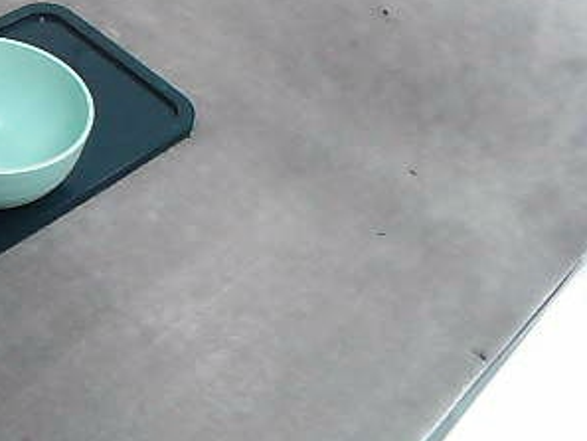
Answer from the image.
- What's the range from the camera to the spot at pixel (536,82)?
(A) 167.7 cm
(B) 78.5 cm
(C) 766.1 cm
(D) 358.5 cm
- B
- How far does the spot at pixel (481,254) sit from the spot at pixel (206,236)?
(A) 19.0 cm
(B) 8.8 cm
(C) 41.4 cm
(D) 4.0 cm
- A
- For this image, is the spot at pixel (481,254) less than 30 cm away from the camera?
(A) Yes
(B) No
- B
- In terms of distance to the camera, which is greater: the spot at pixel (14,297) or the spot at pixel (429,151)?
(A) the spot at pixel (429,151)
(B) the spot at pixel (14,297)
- A
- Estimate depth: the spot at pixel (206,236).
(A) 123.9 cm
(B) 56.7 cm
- B
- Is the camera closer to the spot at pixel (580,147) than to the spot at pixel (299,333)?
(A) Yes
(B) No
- B
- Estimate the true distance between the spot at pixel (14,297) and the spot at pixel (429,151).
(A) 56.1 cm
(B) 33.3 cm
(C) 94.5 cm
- B
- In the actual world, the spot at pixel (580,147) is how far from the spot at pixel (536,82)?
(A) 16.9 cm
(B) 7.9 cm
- B
